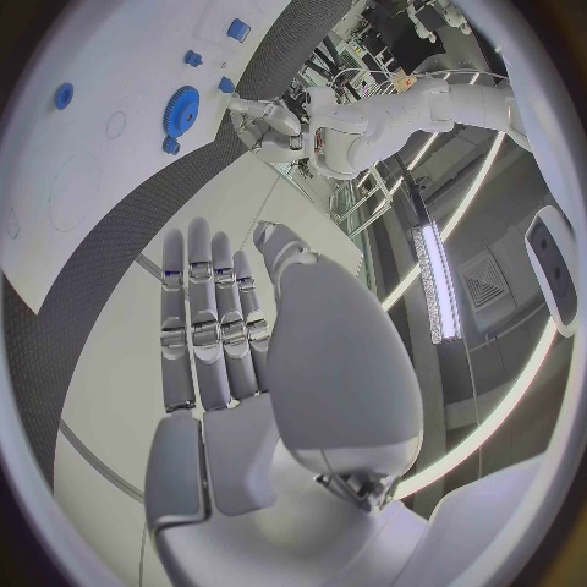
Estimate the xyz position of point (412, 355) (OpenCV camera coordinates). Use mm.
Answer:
(1715, 681, 1847)

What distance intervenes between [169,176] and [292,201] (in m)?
1.263

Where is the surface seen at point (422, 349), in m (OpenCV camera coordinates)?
(1.802, 0.598, 1.748)

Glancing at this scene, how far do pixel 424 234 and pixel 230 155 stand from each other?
0.771 metres

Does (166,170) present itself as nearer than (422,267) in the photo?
Yes

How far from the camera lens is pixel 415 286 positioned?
204.2 cm

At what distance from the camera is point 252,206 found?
1.256 m

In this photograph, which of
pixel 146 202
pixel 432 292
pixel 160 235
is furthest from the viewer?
pixel 160 235

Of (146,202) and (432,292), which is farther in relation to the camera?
(432,292)

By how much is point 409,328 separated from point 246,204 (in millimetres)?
2445

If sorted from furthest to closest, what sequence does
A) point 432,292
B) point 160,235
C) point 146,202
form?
1. point 160,235
2. point 432,292
3. point 146,202

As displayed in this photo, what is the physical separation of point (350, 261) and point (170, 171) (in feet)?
5.827

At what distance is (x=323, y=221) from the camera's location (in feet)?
5.004

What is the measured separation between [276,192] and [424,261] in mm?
1167

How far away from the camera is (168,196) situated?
0.266 meters

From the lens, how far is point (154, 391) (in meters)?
0.736

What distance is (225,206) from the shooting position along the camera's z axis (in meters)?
1.152

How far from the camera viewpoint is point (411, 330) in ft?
6.505

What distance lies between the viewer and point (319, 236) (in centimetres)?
155.0

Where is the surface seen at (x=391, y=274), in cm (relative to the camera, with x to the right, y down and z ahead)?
(176.3, -25.7, 249.1)

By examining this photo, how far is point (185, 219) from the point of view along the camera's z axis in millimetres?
996

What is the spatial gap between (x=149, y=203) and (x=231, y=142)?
0.305 m
